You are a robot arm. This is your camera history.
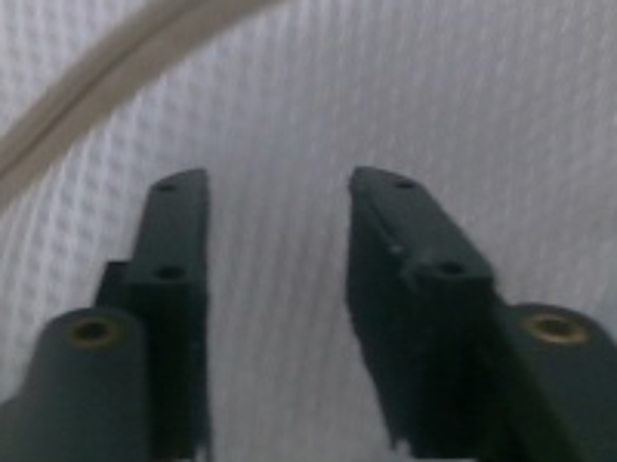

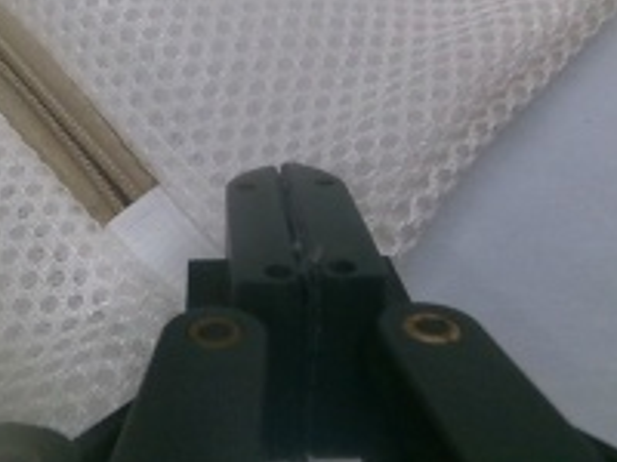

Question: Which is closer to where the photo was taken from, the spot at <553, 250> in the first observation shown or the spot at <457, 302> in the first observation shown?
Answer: spot at <457, 302> in the first observation shown

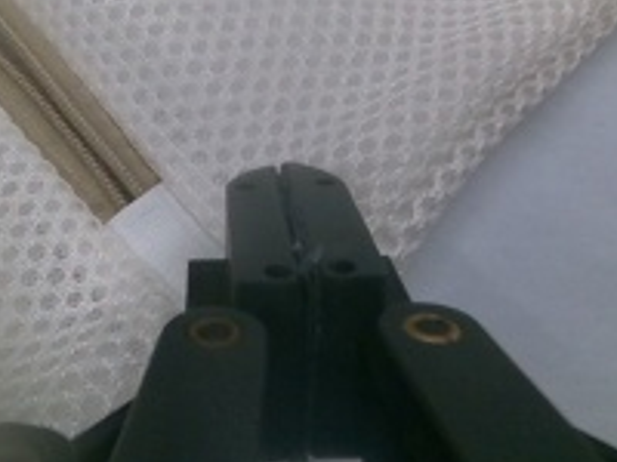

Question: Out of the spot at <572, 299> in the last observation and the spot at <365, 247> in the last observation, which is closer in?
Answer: spot at <365, 247> in the last observation

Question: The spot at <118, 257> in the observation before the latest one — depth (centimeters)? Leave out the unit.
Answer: 9.2

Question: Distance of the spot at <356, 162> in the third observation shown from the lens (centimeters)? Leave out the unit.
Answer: 10.1

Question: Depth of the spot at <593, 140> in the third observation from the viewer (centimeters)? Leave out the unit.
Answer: 13.6

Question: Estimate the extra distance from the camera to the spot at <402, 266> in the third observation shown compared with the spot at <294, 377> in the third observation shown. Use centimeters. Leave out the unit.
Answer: 2.0

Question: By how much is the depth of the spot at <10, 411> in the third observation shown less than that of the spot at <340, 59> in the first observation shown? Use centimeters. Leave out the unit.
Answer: 4.6

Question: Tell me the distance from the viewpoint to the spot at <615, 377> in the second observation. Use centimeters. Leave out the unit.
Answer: 12.0

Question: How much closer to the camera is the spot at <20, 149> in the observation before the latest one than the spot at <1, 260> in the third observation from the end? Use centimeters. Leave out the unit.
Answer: 3.3

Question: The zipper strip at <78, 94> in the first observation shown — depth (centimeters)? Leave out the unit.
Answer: 14.4

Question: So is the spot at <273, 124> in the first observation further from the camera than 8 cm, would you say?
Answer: Yes

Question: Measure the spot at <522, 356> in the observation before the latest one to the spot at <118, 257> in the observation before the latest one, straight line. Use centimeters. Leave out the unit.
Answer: 7.0

